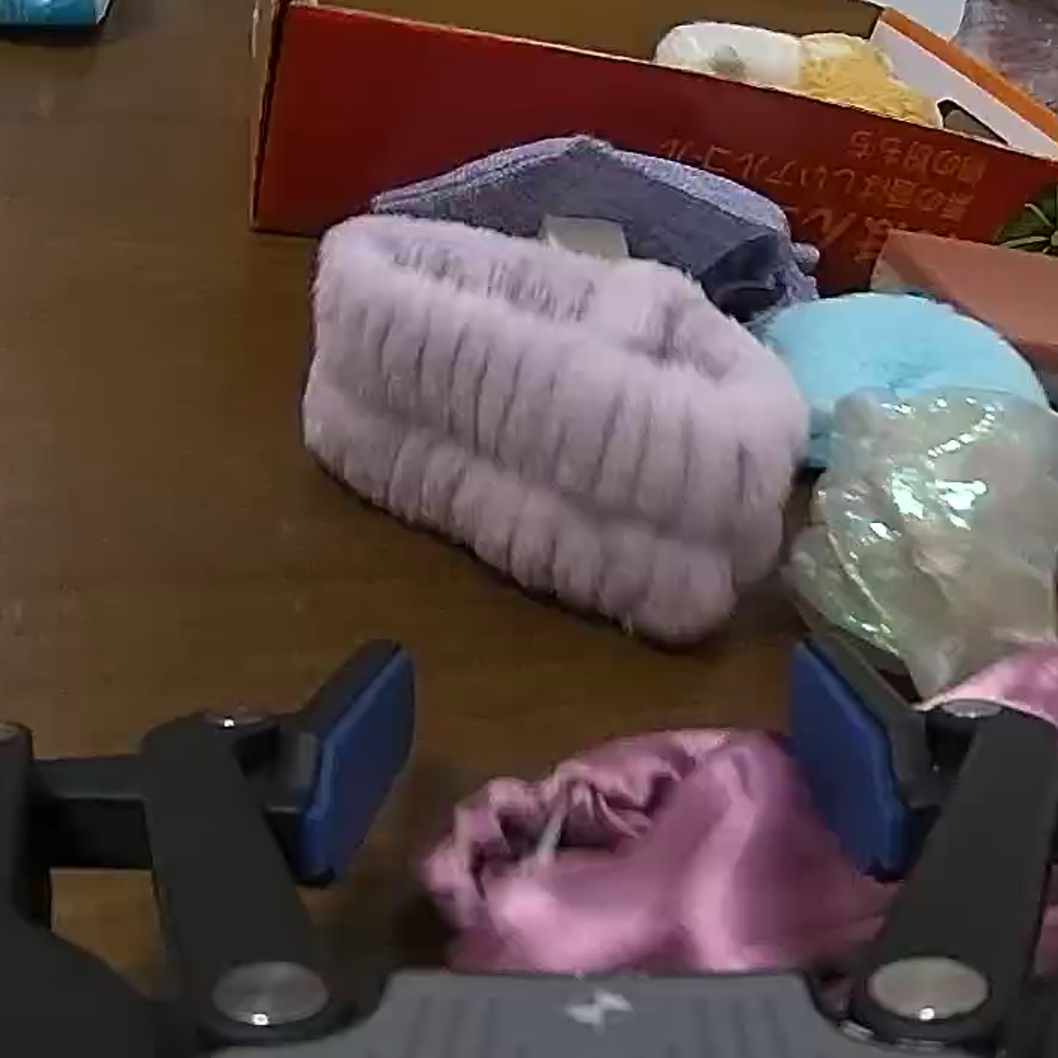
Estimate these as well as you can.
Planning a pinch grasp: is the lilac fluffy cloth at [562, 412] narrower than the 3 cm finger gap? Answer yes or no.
No
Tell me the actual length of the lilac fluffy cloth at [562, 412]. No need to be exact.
Approximately 10 cm
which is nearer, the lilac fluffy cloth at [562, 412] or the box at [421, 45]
The lilac fluffy cloth
